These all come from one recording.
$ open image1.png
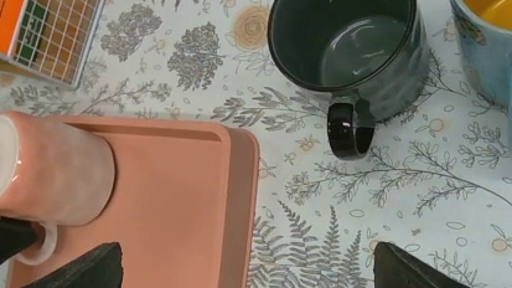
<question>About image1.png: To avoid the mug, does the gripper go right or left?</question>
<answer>left</answer>
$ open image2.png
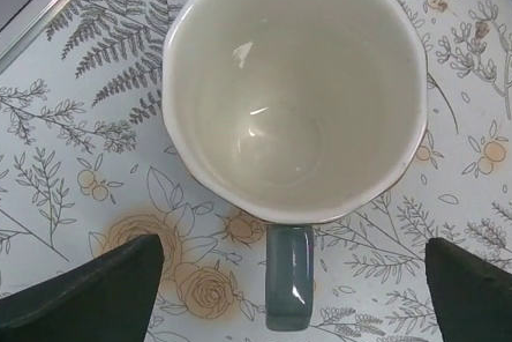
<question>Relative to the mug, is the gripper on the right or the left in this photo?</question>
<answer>left</answer>
